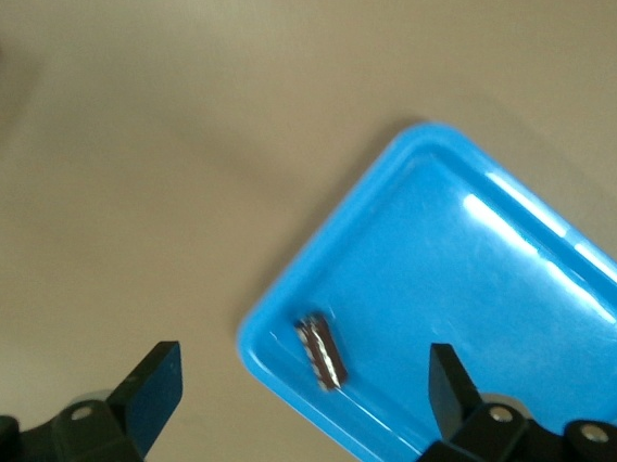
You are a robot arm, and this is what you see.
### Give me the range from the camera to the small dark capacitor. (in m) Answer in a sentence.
The distance between the lens and the small dark capacitor is 0.357 metres.

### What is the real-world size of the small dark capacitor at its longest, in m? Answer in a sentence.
End to end, the small dark capacitor spans about 0.066 metres.

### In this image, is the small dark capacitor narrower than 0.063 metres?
Yes.

